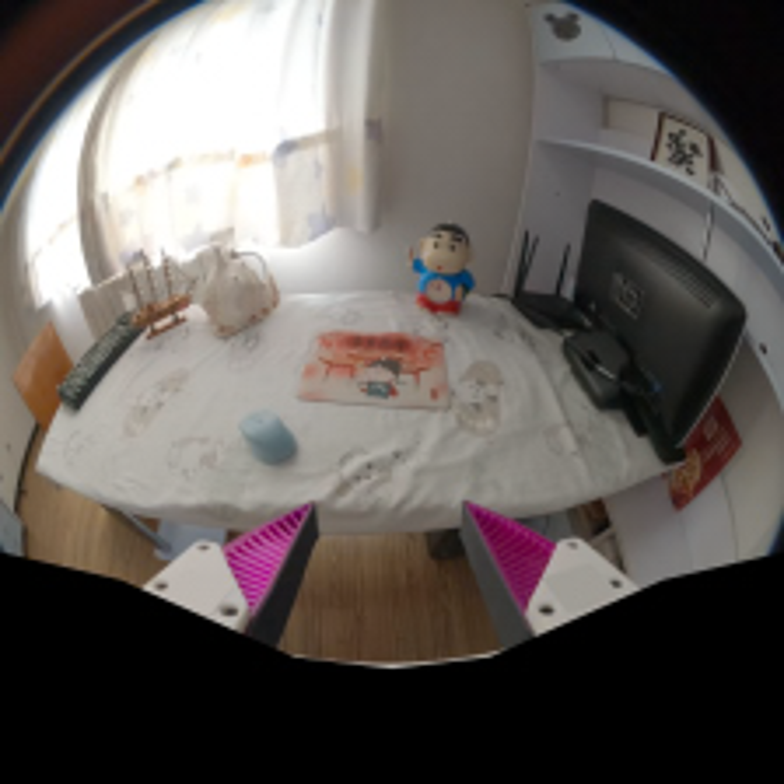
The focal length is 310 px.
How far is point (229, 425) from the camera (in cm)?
44.8
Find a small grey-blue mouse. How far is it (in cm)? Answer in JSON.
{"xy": [271, 442], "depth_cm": 40.0}
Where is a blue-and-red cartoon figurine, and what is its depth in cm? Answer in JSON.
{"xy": [442, 267], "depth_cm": 62.0}
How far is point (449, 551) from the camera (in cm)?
99.5
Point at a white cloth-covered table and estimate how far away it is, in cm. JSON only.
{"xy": [211, 449], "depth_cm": 41.0}
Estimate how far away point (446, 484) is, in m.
0.41
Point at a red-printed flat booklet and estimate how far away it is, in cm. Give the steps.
Location: (376, 365)
Endpoints: (307, 365), (447, 373)
Size in pixels = √((447 − 307)² + (373 − 365)²) = 140 px
Real size ≈ 26.4 cm
Distance = focal length × real size ÷ size in pixels = 310 × 26.4 ÷ 140 = 58.5 cm
